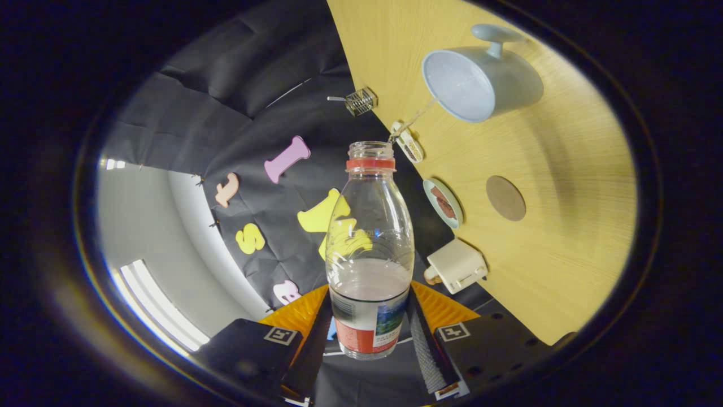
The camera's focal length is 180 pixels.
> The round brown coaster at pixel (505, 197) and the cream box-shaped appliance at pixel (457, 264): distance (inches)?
Roughly 12.6 in.
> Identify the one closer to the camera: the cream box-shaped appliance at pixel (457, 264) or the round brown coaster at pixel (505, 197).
The round brown coaster.
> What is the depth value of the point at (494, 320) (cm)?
Roughly 6.0 cm.
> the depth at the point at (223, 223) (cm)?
Roughly 110.4 cm.
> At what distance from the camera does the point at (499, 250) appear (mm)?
Roughly 386 mm.
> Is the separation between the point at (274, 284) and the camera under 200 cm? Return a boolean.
True
